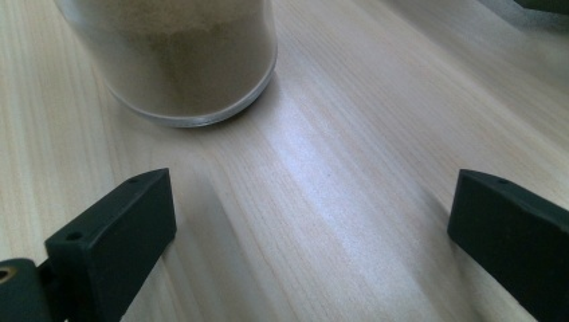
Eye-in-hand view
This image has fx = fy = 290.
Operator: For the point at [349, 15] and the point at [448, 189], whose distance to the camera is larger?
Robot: I'd go with the point at [349, 15].
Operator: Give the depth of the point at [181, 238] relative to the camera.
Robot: Estimated at 0.124 metres.
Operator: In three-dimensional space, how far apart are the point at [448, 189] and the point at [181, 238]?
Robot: Around 0.121 metres.
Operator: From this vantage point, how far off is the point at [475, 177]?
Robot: The camera is 0.084 metres from the point at [475, 177].
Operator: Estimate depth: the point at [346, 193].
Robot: I'd say 0.133 metres.
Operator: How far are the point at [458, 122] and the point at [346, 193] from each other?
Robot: About 0.073 metres apart.
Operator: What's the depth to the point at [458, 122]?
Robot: 0.150 metres or so.
